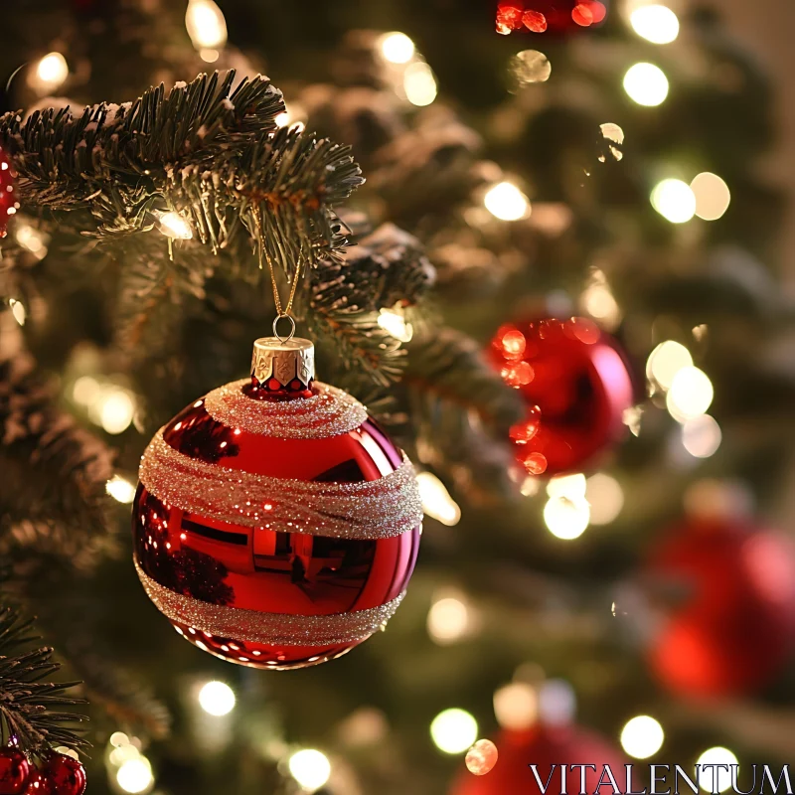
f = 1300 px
[request] In the real world, how wide is the gold ornament cap at [283, 361]?
[reply] 0.7 inches
[request] How far away does the gold ornament cap at [283, 361] sit from the point where this was shot?
[reply] 14.6 inches
